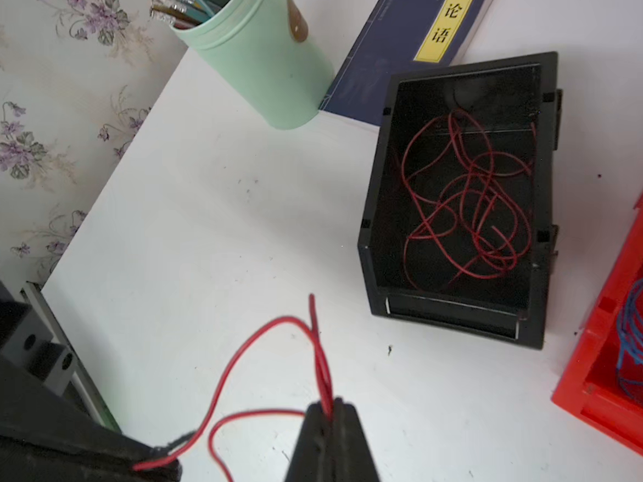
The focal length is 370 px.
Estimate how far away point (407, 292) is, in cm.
27.5
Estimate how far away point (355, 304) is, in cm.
33.9
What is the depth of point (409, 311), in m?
0.28
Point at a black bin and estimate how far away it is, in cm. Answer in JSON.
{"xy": [472, 284], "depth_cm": 29.5}
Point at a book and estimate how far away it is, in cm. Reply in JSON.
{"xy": [428, 12], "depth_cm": 40.0}
